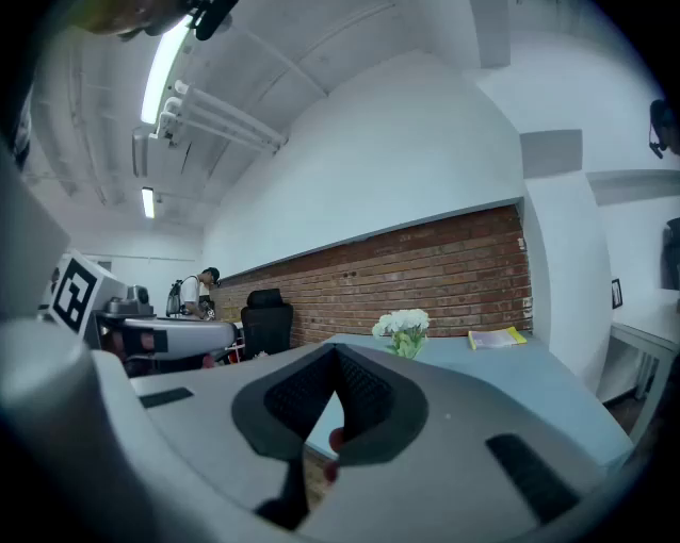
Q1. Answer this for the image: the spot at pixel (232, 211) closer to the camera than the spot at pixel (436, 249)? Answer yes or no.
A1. No.

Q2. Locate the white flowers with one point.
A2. (402, 322)

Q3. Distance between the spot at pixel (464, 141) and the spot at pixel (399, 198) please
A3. Roughly 51 centimetres in a straight line.

